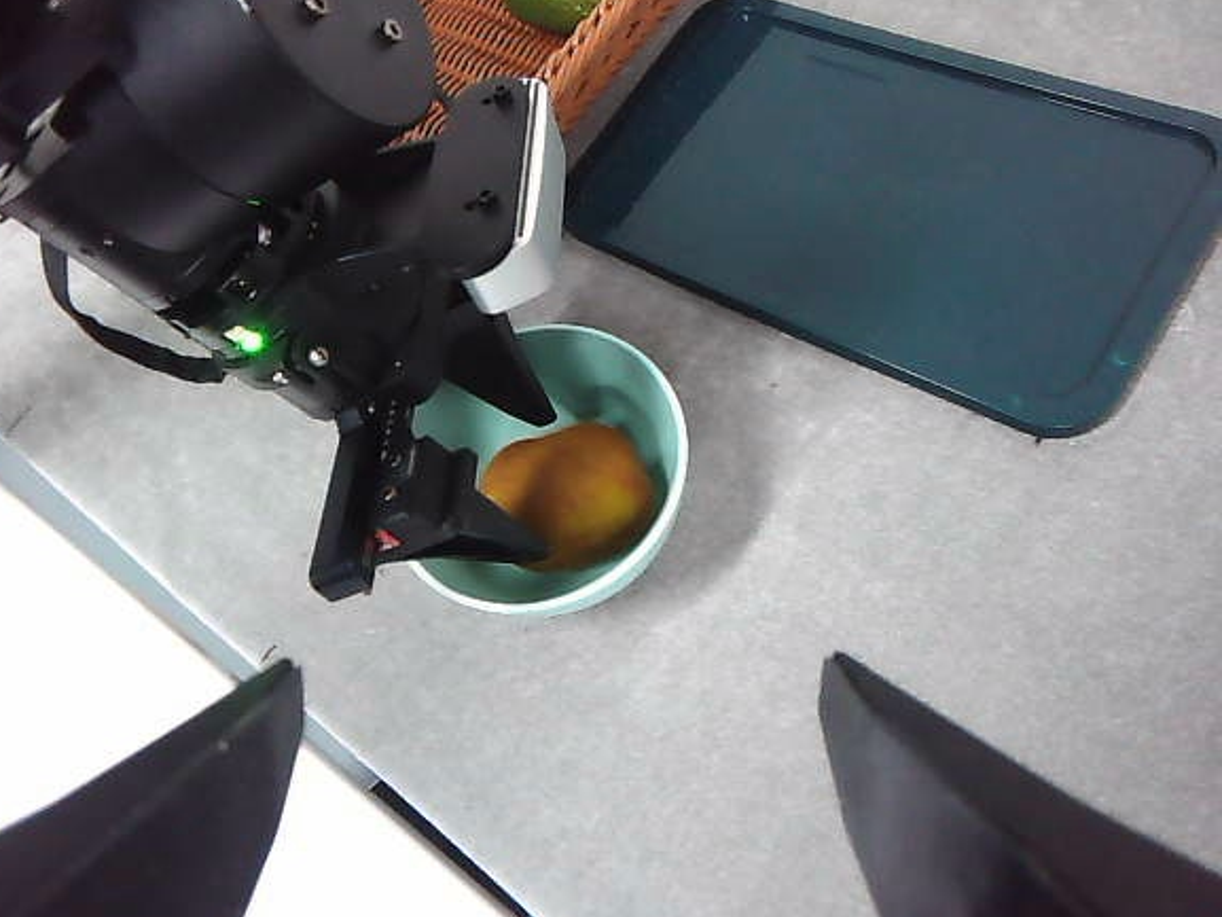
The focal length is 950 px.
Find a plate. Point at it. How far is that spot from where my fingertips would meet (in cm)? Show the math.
Where the fingertips would meet: at (568, 688), depth ≈ 12.3 cm
Plate: at (892, 206), depth ≈ 42.6 cm
Forward = object depth − fingertip depth = 42.6 − 12.3 = 30.3 cm
Right of the fingertips ≈ 14.6 cm
Down from the fingertips ≈ -14.2 cm
Straight-line distance = √(forward² + right² + down²) = √(30.3² + 14.6² + (-14.2)²) = 36.5 cm
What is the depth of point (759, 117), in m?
0.468
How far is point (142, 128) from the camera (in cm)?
20.6
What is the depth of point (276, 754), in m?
0.112
